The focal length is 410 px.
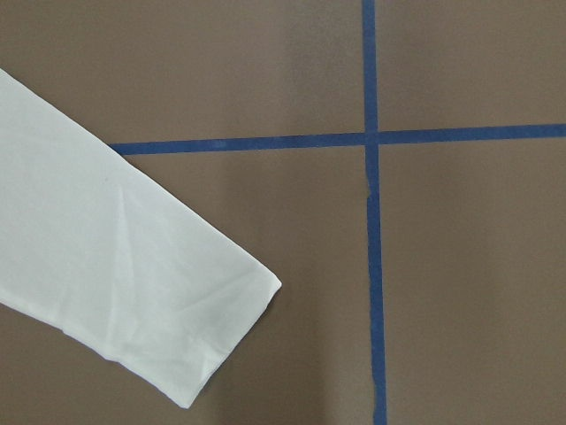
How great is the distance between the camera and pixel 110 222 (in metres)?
0.336

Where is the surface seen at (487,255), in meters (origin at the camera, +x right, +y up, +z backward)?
(0.150, -0.033, -0.301)

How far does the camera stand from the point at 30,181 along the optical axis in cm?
34.9

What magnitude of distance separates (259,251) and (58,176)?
18.3cm

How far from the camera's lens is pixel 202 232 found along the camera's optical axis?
326mm

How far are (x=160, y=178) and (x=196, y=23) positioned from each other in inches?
5.26

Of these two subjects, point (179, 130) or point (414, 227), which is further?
point (179, 130)

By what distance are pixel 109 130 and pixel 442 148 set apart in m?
0.271

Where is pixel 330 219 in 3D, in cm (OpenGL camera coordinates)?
(3.6, -0.6, -31.7)

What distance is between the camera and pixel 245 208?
326 millimetres

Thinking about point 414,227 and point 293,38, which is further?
point 293,38

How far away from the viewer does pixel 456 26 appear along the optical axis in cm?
31.7

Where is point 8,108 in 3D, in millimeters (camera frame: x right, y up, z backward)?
(-242, 90, -357)

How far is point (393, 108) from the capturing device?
31.8 centimetres

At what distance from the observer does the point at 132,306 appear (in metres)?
0.327

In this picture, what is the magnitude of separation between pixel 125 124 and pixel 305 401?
26.6 cm

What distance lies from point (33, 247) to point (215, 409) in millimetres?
202

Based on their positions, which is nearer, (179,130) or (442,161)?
(442,161)

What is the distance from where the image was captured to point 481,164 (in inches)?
12.08

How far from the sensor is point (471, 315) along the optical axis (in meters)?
0.300

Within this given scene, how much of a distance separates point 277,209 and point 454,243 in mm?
136
